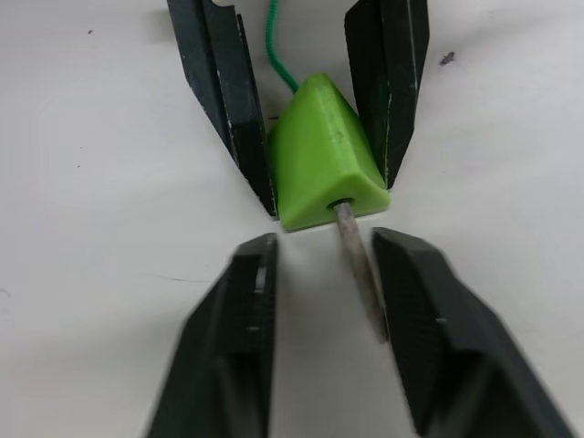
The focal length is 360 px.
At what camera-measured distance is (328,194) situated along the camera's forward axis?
0.090 m

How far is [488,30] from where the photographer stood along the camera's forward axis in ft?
0.413

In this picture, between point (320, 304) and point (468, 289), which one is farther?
point (320, 304)

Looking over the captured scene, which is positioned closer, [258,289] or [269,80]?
[258,289]

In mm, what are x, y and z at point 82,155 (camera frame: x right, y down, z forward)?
(-65, -19, 110)

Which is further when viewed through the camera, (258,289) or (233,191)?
(233,191)

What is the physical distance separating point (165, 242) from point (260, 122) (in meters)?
0.044

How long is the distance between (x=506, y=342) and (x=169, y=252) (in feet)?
0.277

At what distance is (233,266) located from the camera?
0.076 metres

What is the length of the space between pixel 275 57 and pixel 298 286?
76mm

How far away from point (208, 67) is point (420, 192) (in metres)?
0.068

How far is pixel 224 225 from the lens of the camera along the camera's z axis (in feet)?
0.341

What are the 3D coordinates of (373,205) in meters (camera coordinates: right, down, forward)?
(0.023, -0.003, 0.099)

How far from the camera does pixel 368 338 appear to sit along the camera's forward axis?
0.092m

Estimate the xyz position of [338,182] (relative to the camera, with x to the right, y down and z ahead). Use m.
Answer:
(0.011, -0.008, 0.086)

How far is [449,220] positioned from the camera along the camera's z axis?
0.339 feet

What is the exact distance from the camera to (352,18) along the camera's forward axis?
10.2 cm

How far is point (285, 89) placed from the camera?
0.383 ft

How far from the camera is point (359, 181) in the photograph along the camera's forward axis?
8.7cm

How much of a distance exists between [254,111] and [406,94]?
3.9cm
